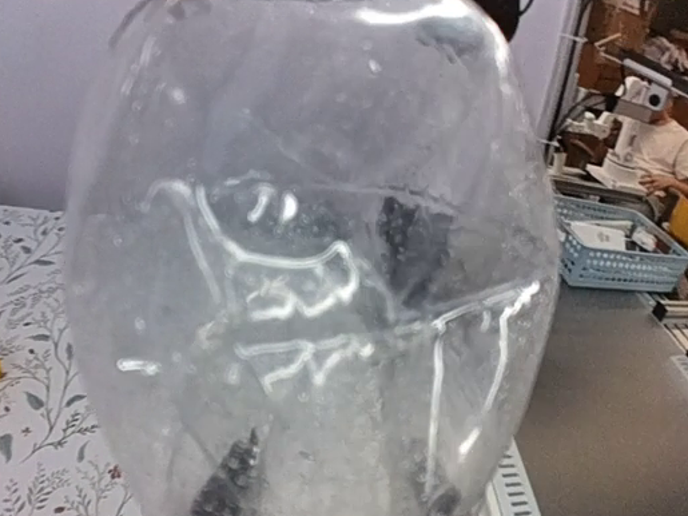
I want the one farther from the camera, pixel (651, 475) or pixel (645, 98).
A: pixel (645, 98)
B: pixel (651, 475)

A

Depth order question: does pixel (557, 333) come after pixel (665, 6) going away from the camera?
A: Yes
B: No

B

Give me the range from the camera to pixel (673, 130).
A: 7405 mm
B: 15038 mm
C: 3646 mm
D: 1795 mm

D

How far off is pixel (664, 357) from whoever took this picture?
A: 1175 mm
B: 562 mm
C: 269 mm
D: 2457 mm

B

What is the distance between pixel (651, 475) and pixel (673, 130), measured point to point?
A: 4547 mm
B: 9819 mm
C: 21204 mm
D: 2106 mm

D

